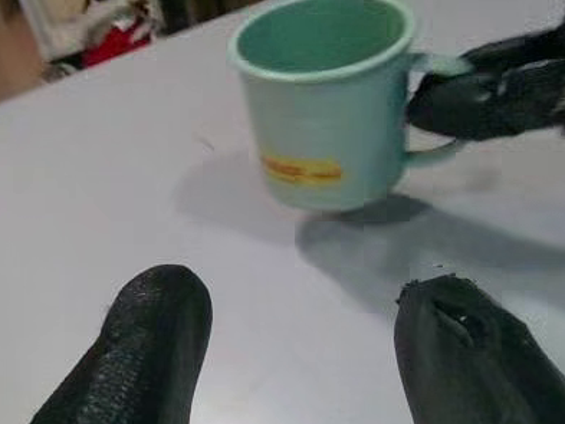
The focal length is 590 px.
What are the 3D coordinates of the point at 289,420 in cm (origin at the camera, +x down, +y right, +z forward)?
(8.8, 0.3, 24.1)

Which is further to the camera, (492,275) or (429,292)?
(492,275)

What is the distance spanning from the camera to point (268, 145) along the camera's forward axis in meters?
0.29

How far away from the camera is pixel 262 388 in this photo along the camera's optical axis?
25.4cm

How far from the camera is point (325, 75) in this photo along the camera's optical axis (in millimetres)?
250

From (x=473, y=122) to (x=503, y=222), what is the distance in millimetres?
81

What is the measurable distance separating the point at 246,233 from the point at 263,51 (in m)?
0.10

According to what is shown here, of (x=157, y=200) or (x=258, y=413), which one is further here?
(x=157, y=200)

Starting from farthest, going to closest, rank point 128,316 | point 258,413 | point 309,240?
point 309,240, point 258,413, point 128,316

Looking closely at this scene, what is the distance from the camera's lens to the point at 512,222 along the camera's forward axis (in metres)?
0.32

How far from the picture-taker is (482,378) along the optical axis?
0.07 m

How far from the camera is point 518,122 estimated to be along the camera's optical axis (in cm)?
24.8

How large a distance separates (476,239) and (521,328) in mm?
248

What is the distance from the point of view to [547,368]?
67 millimetres

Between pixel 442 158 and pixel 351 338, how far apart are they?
9.8cm

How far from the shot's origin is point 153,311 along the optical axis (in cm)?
8.0

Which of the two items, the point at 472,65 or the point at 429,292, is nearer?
the point at 429,292

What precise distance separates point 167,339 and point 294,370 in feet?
0.64

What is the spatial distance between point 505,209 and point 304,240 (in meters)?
0.11

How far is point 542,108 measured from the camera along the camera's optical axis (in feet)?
0.78

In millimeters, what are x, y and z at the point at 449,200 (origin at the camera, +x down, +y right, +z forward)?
(-6, 94, 336)

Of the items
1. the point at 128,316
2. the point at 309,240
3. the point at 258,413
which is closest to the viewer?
the point at 128,316

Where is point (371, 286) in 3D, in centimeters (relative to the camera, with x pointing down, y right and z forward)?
(3.8, 4.4, 29.6)
